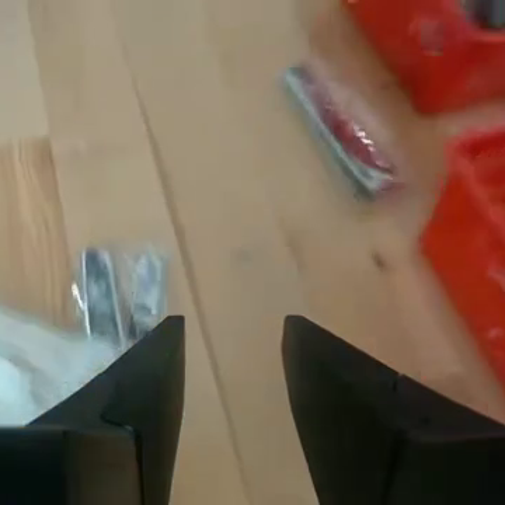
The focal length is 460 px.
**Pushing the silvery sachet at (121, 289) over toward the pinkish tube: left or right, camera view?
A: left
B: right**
B

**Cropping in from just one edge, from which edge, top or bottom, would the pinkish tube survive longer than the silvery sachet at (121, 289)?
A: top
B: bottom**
B

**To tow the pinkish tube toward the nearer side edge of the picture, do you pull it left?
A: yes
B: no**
B

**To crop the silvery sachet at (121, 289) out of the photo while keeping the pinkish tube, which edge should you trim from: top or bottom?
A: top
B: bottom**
B

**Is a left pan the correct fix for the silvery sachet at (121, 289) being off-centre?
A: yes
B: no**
A

